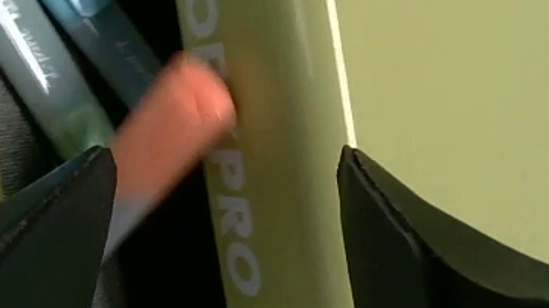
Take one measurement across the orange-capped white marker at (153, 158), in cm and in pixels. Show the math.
Physical size ≈ 2.6 cm
Endpoints: (120, 126), (178, 182)
Size in pixels = √((178 - 120)² + (182 - 126)²) = 81 px
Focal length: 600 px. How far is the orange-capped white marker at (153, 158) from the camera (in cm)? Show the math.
Distance from the camera = focal length · physical size / size in pixels = 600 · 2.6 / 81 = 19.3 cm
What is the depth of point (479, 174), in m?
0.198
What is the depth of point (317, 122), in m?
0.164
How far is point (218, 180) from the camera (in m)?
0.196
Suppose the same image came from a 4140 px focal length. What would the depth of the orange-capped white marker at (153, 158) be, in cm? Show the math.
Distance from the camera = focal length · physical size / size in pixels = 4140 · 2.6 / 81 = 132.9 cm
